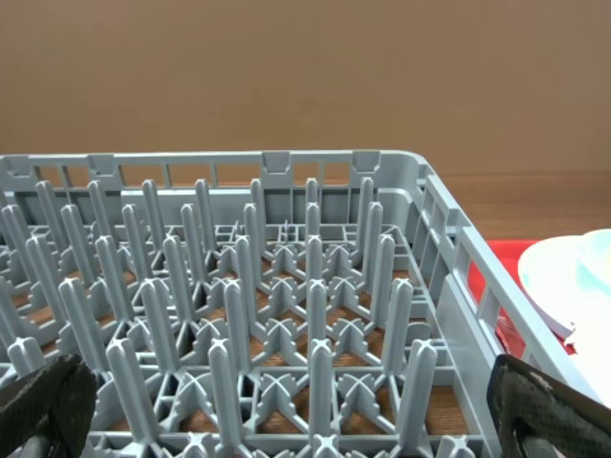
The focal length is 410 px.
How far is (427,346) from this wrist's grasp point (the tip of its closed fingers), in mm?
132

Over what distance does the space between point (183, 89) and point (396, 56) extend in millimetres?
290

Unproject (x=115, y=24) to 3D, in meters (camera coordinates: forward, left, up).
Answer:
(0.519, 0.244, 0.262)

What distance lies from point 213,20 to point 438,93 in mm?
316

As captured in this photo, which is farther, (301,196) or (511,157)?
(511,157)

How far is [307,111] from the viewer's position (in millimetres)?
583

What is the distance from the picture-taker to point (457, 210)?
1.062ft

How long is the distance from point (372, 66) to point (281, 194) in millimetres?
236

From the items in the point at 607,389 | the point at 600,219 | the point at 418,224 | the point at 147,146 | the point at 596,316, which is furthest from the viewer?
the point at 147,146

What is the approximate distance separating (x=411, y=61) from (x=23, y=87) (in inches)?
20.92

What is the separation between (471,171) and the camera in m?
0.638

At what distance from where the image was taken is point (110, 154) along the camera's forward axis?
42.5 cm

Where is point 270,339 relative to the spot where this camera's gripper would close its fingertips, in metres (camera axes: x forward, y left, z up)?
(0.200, 0.021, -0.045)

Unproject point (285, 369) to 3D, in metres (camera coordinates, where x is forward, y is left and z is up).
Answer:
(0.289, 0.014, -0.099)

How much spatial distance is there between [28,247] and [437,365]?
31.5cm

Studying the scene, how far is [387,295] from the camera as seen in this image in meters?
0.317

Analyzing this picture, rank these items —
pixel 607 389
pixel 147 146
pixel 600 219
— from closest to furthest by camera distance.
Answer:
pixel 607 389
pixel 600 219
pixel 147 146

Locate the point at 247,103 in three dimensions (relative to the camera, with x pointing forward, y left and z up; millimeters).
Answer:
(574, 81, 175)

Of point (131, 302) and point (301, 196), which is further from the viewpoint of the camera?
point (301, 196)

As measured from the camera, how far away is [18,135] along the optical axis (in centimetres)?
58.8

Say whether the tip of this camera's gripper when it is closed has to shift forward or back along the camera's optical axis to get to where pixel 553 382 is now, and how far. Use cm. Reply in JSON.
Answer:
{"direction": "back", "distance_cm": 1.8}

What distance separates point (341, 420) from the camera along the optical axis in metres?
0.257

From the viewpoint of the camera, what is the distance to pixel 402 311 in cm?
25.9

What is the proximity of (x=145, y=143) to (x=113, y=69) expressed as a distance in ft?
0.348

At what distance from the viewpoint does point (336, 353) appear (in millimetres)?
301

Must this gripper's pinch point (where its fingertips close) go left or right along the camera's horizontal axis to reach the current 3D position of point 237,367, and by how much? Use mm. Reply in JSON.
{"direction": "left", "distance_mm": 43}

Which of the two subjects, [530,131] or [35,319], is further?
[530,131]
